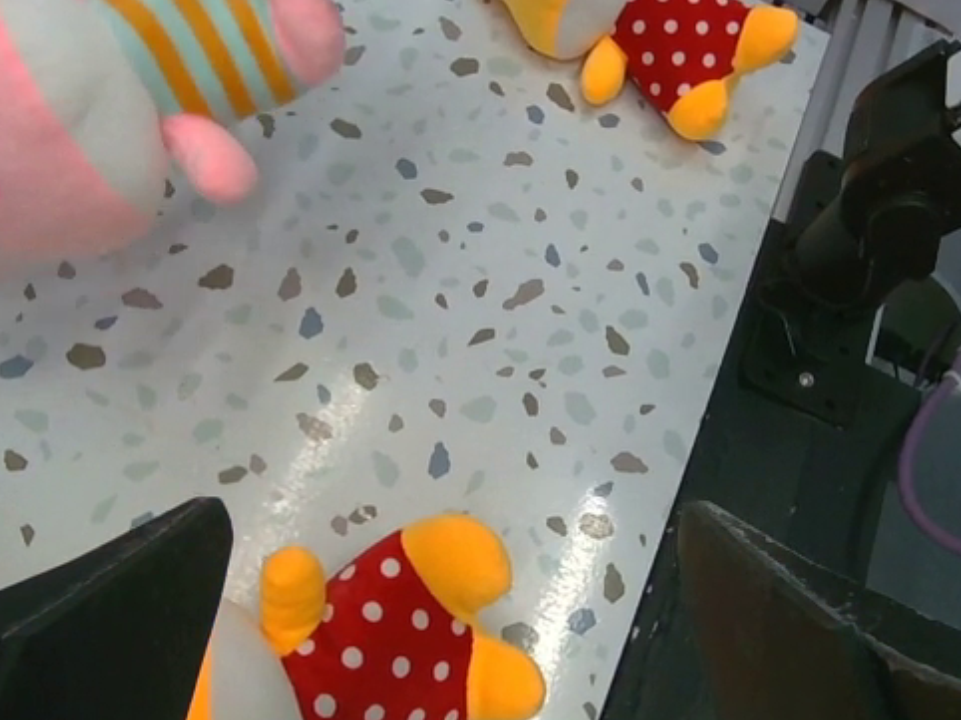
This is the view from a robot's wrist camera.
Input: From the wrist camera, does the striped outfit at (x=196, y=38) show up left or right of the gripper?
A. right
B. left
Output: B
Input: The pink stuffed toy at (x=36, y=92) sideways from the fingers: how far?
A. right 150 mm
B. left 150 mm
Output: B
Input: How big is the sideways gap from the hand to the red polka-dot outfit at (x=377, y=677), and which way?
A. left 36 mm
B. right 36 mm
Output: A
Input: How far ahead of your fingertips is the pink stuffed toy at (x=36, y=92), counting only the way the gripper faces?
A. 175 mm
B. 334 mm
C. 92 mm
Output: A
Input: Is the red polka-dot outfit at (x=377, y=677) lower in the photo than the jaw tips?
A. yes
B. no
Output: A
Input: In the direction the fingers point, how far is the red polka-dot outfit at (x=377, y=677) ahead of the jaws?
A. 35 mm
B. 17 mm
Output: A
